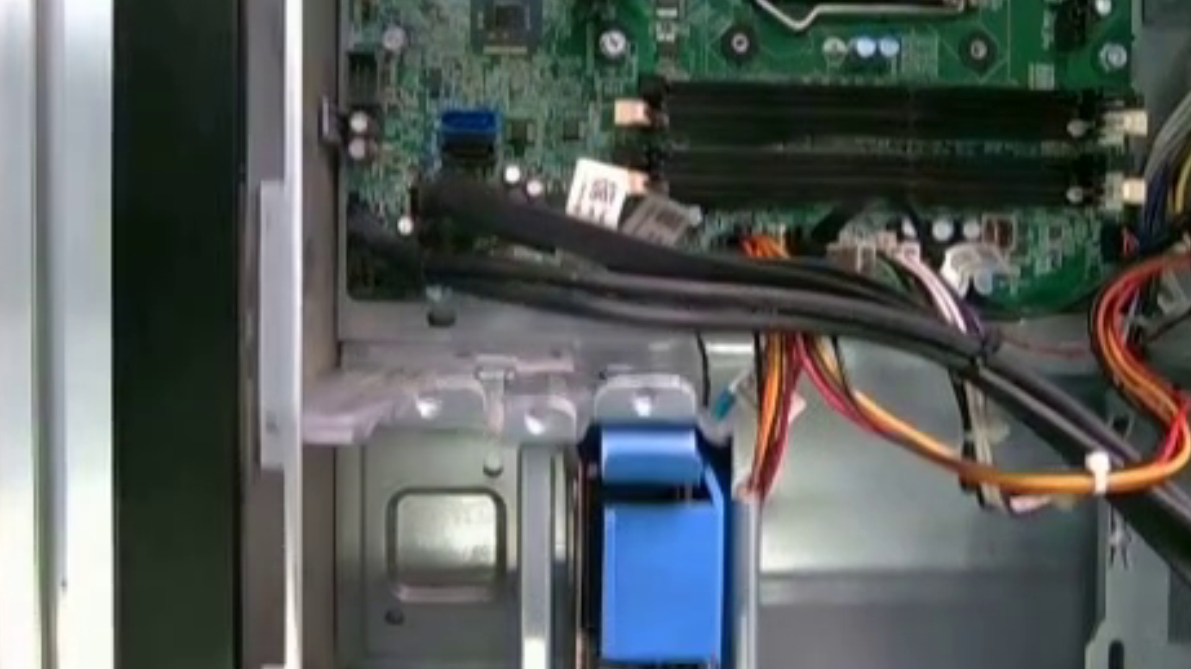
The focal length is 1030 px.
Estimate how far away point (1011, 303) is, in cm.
32.0
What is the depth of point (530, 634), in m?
0.176
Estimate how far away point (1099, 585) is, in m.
0.280
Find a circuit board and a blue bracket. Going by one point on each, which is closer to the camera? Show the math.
Circuit board: at (479, 32), depth ≈ 31.0 cm
Blue bracket: at (665, 548), depth ≈ 17.3 cm
Compare the depths: 17.3 < 31.0
Answer: blue bracket
